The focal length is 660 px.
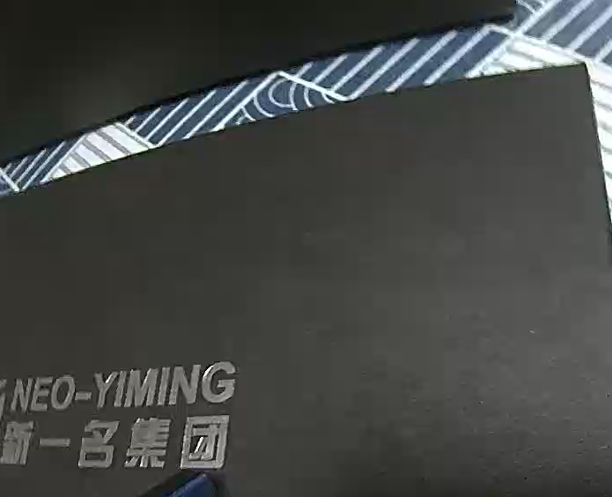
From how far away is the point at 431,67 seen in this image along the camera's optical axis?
261 millimetres

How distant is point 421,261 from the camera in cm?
15.1

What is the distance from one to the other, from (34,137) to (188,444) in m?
0.253

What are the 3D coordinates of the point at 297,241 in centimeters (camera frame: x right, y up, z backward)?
(-0.2, 0.2, -16.9)

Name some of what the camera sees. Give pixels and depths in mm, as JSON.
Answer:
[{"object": "silver logo", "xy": [89, 412], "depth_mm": 174}]

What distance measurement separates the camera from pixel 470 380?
0.132 m

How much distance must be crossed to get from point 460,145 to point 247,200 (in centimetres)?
6.0

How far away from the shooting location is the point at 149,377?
0.170 m

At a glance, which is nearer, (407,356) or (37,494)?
(407,356)

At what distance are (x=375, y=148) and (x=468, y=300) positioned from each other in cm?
5.3

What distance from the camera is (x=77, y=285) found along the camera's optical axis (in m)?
0.200

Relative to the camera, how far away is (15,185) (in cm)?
35.7

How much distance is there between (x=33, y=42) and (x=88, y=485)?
8.39 inches

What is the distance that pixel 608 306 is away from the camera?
0.418 ft

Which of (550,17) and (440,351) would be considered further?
(550,17)

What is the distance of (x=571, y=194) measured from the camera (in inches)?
5.67

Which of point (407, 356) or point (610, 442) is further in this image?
point (407, 356)

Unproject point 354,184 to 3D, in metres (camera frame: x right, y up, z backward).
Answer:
(0.012, 0.017, -0.170)
